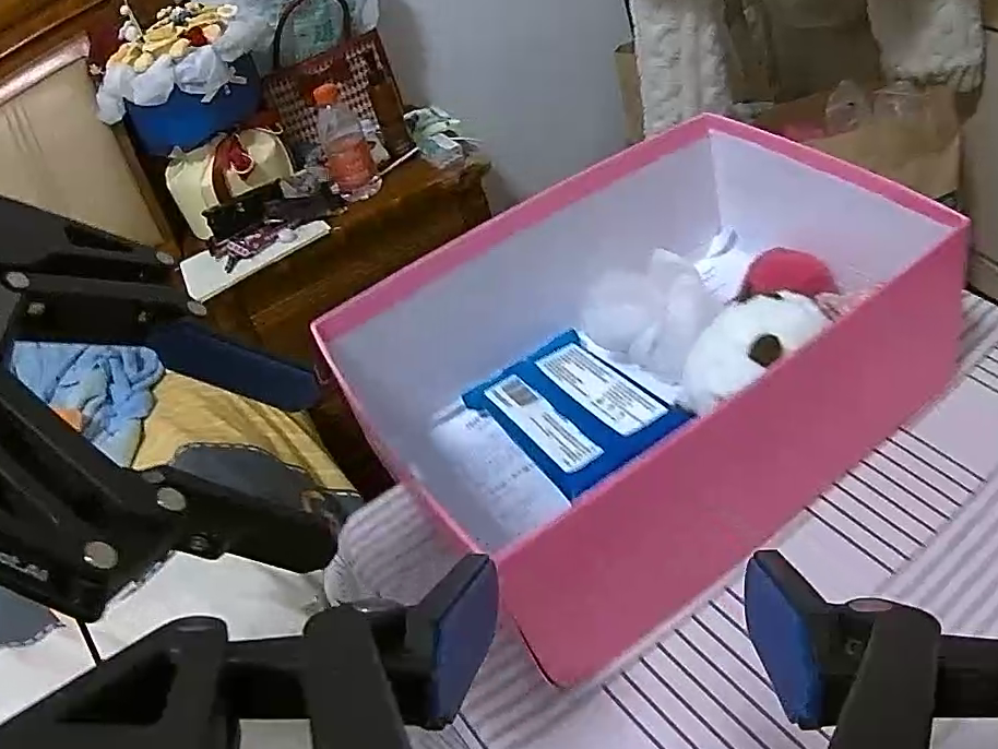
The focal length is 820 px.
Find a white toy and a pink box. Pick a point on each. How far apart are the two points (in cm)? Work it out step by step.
White toy: pixel (759, 330), depth ≈ 39.3 cm
Pink box: pixel (589, 586), depth ≈ 32.1 cm
Difference in the image plane ≈ 13.5 cm
Depth difference = 39.3 − 32.1 = 7.2 cm
Total distance = √(difference in the image plane² + depth difference²) = √(13.5² + 7.2²) = 15.3 cm
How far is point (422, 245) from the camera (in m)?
1.143
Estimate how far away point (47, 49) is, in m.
0.944
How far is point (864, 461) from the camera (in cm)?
41.9
